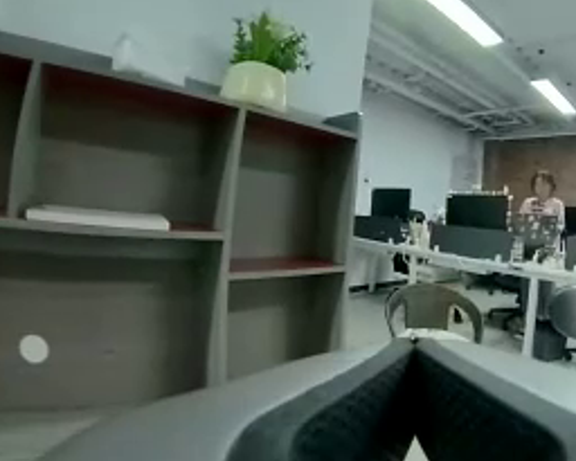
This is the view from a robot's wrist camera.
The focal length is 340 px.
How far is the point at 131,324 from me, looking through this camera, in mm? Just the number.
626

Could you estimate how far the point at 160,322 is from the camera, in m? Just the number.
0.650

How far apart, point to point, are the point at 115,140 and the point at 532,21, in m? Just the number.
3.153

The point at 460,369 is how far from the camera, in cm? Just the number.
8.4

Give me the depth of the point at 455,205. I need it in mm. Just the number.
2641

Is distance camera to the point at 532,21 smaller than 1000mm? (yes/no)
No.

